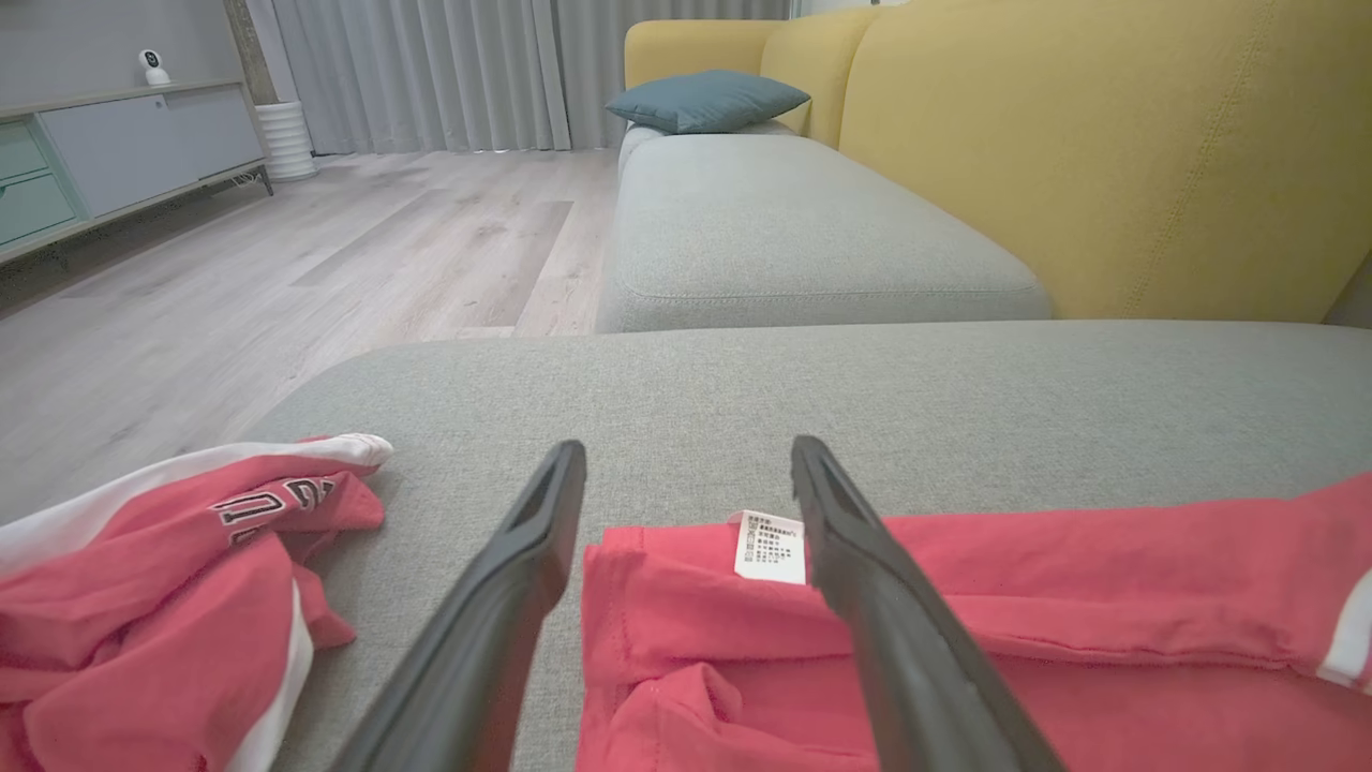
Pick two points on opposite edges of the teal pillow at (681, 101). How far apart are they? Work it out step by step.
True span ≈ 64.8 cm
Endpoints: (608, 104), (808, 98)
Span in the image = sqrt((808 - 608)^2 + (104 - 98)^2) = 200 px
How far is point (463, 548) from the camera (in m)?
0.24
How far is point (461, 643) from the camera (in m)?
0.06
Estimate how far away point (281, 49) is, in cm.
297.3
